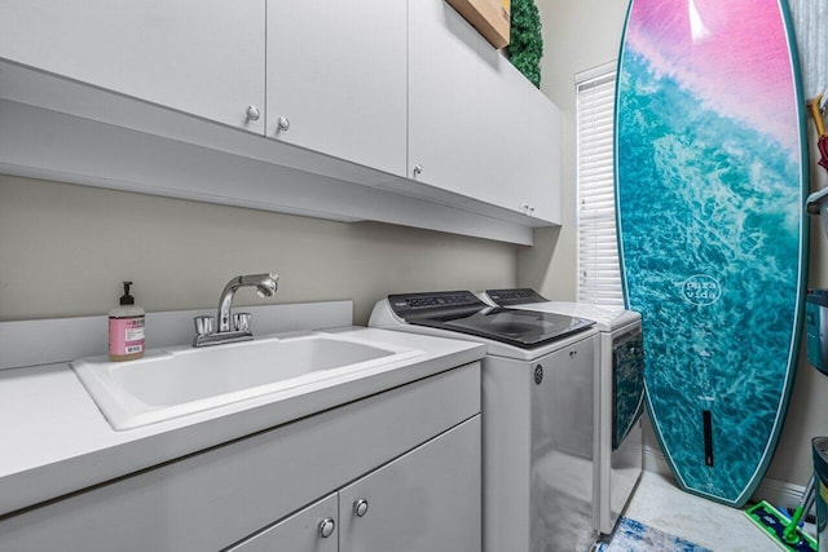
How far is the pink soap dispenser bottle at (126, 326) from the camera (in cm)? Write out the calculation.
Edge pixels: (126, 281), (125, 360)
True size ≈ 20.3 cm
Apparent size = √((126 - 125)² + (360 - 281)²) = 79 px
Focal length ≈ 370 px
Depth = focal length × true size / apparent size = 370 × 20.3 / 79 = 95.1 cm
